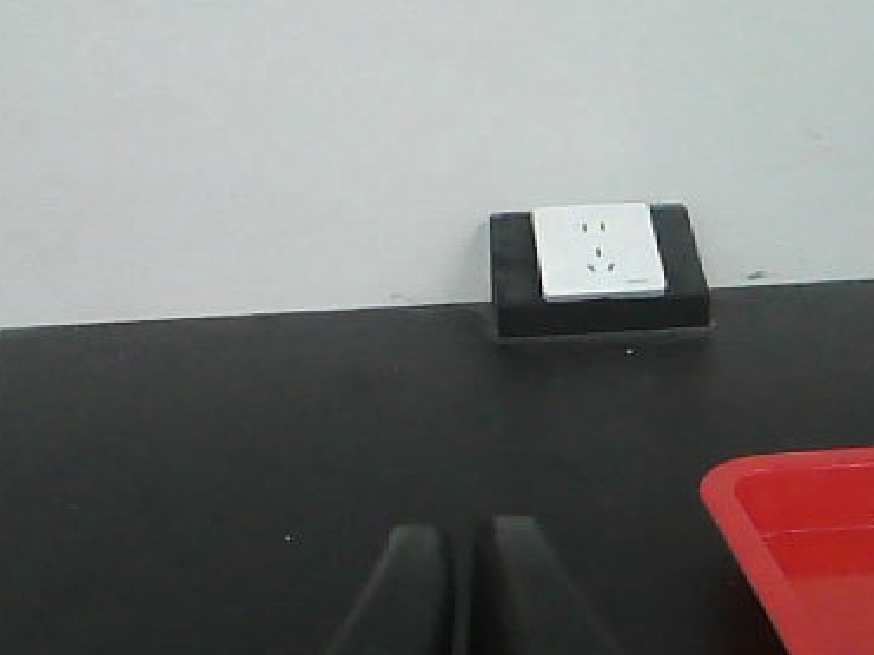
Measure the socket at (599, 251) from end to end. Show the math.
Actual size ≈ 8.6 cm
Edge pixels: (538, 255), (658, 248)
Apparent size = √((658 - 538)² + (255 - 248)²) = 120 px
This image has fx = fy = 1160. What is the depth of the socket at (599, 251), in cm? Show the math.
Depth = focal length · actual size / apparent size = 1160 · 8.6 / 120 = 83.1 cm
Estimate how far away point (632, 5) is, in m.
0.824
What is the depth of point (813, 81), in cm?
84.7
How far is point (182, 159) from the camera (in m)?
0.846
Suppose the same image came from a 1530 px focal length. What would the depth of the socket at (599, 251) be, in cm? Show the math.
Depth = focal length · actual size / apparent size = 1530 · 8.6 / 120 = 109.7 cm
